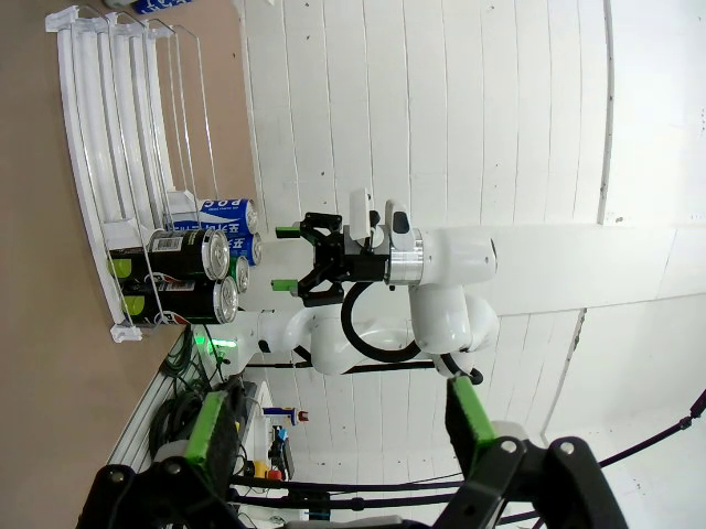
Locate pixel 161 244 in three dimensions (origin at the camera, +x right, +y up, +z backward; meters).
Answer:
(-0.198, 0.026, -0.387)

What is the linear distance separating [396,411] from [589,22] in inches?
108.09

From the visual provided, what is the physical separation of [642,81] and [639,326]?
5.711ft

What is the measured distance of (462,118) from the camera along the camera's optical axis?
6.042 ft

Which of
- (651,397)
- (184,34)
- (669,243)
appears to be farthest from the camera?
(651,397)

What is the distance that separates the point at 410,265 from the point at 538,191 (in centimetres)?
175.4

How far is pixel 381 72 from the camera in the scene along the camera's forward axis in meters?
1.755

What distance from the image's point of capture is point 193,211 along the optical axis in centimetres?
53.0

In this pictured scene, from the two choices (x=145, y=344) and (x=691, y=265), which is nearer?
(x=145, y=344)

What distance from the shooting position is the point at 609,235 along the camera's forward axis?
6.737ft

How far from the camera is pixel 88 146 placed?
35.9cm

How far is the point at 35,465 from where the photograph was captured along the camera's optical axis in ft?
0.817

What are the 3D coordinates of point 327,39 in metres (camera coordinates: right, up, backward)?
(-0.113, 1.096, -1.687)

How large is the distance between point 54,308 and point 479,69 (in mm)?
1982

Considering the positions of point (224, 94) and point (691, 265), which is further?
point (691, 265)

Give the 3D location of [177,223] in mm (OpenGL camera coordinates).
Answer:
(-250, 66, -536)

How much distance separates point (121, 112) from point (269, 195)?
63.34 inches

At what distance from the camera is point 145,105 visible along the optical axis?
469 millimetres

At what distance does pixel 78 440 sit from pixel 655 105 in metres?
2.819

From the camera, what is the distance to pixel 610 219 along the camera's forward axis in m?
2.058

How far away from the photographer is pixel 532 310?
2.237 metres

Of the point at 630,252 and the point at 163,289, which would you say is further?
the point at 630,252

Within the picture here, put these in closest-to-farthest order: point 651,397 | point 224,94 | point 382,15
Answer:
1. point 224,94
2. point 382,15
3. point 651,397
